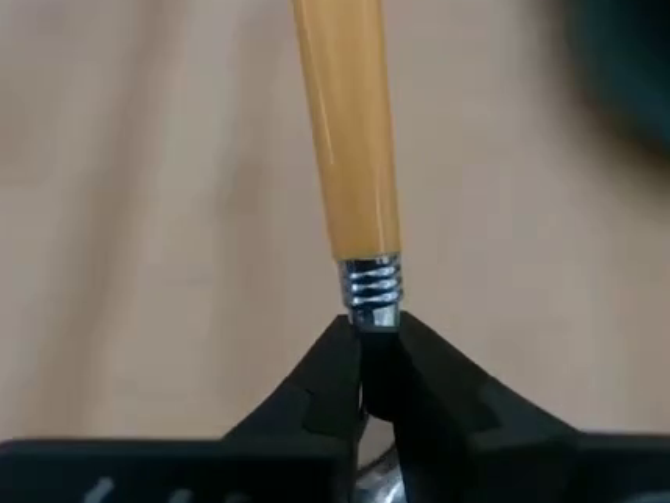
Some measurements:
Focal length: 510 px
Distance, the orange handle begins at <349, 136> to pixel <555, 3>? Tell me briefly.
The Euclidean distance from the orange handle begins at <349, 136> to pixel <555, 3> measures 0.23 metres.
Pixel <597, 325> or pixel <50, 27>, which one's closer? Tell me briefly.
Out of pixel <50, 27> and pixel <597, 325>, closest to the camera is pixel <597, 325>.
